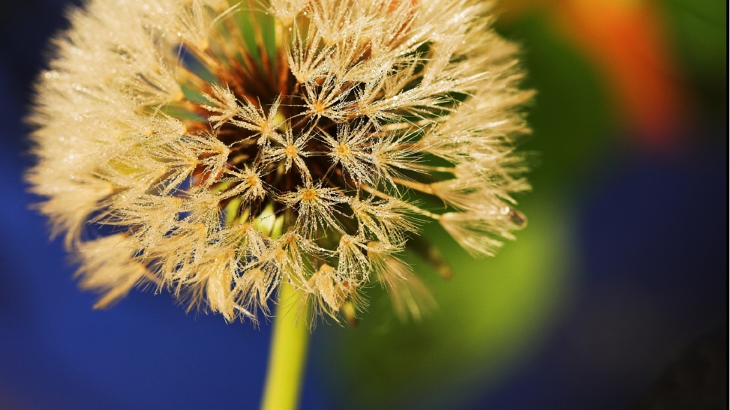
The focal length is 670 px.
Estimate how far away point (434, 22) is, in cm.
5.3
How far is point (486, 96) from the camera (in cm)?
5.5
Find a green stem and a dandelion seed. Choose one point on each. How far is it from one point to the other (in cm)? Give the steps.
Green stem: at (285, 364), depth ≈ 6.1 cm
Dandelion seed: at (280, 114), depth ≈ 5.5 cm
Gap across the image ≈ 2.3 cm
Depth gap = 6.1 - 5.5 = 0.6 cm
Total distance = sqrt(gap across the image^2 + depth gap^2) = sqrt(2.3^2 + 0.6^2) = 2.4 cm
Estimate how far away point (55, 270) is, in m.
0.084
